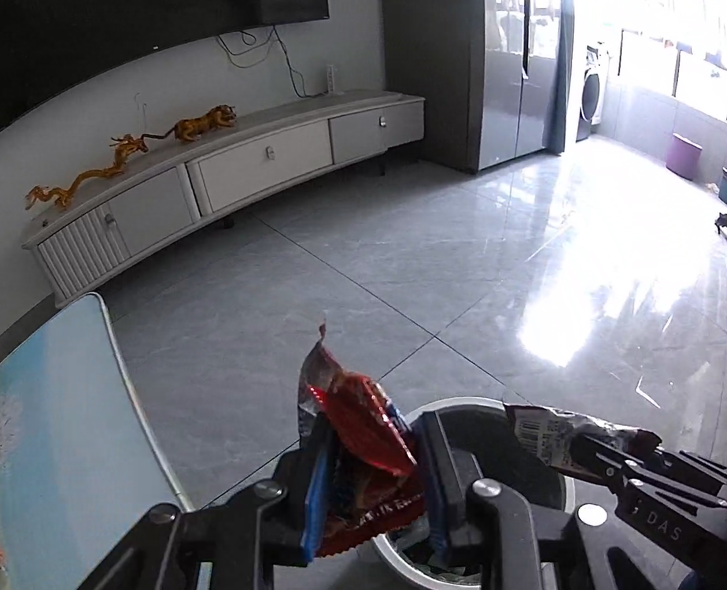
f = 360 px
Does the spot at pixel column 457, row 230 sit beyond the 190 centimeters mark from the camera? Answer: no
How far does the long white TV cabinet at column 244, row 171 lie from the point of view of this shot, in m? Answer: 1.246 meters
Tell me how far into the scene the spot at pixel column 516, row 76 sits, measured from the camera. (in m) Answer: 1.478 meters
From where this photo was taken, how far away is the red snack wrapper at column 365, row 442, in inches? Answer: 3.8 inches
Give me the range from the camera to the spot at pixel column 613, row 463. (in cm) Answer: 13.9 centimeters
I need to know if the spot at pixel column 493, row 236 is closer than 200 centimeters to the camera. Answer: yes
